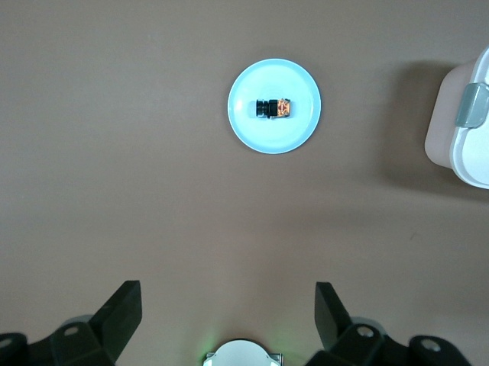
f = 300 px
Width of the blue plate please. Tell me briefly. About 18.6 centimeters across.
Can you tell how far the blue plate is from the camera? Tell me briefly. It's 59.2 centimeters away.
